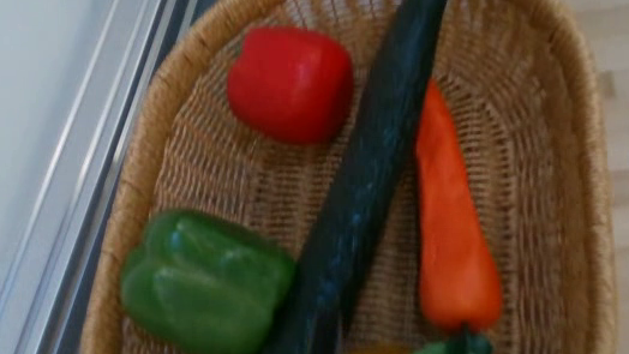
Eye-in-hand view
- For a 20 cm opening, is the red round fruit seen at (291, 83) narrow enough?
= yep
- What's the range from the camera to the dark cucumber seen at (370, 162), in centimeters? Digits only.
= 39.5
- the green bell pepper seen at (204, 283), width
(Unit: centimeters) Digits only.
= 8.4
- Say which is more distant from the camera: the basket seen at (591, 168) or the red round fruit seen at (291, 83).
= red round fruit
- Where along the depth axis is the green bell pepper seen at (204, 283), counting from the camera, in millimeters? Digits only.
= 363
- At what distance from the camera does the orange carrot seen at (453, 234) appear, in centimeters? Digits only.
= 38.3
